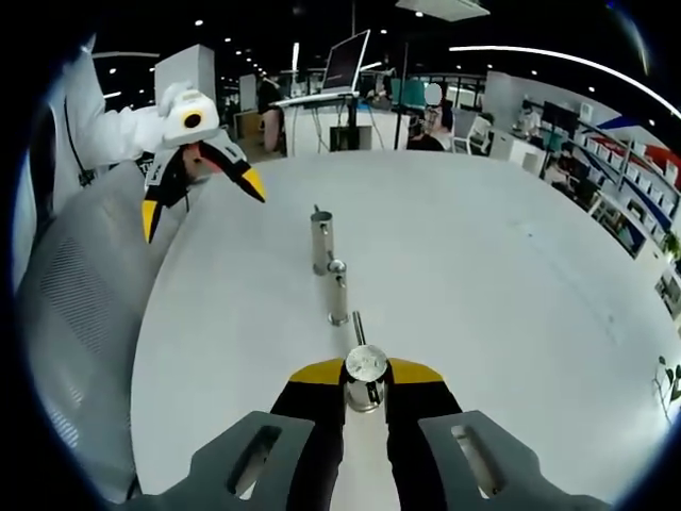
- 3D dist the spot at (266, 139) to the spot at (409, 378): 388.1 centimetres
- the spot at (223, 203) vs the spot at (266, 139) nearer: the spot at (223, 203)
- depth to the spot at (348, 375): 9.9 centimetres
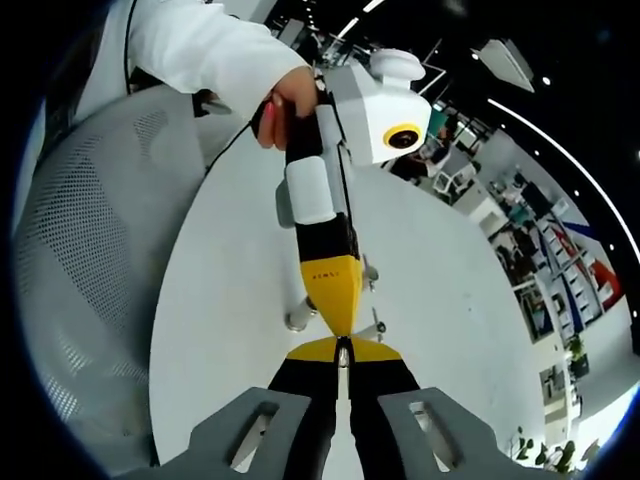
- 3D dist the spot at (470, 203) to the spot at (437, 132): 191.1 centimetres
- the spot at (279, 390) vs the spot at (377, 78) nearer: the spot at (279, 390)
- depth to the spot at (470, 203): 288.1 centimetres
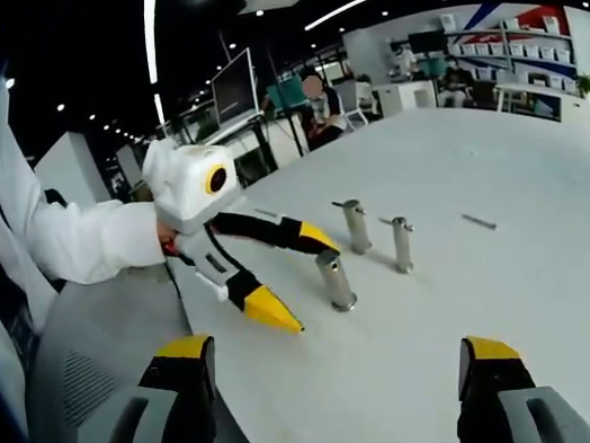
- 3D dist the spot at (511, 331) to the spot at (206, 103): 537.7 centimetres
- the spot at (476, 210) vs the spot at (296, 212) nearer: the spot at (476, 210)
- depth to the spot at (494, 262): 18.1 centimetres
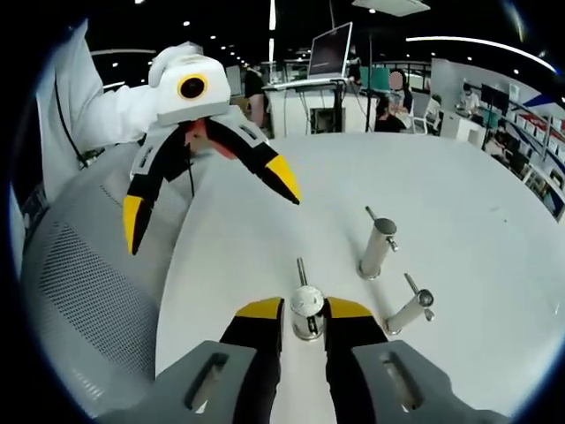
- 3D dist the spot at (398, 297) to the spot at (388, 327): 3.7 centimetres
- the spot at (208, 221) vs the spot at (398, 297) nearer: the spot at (398, 297)
- depth to the spot at (290, 246): 21.1 centimetres
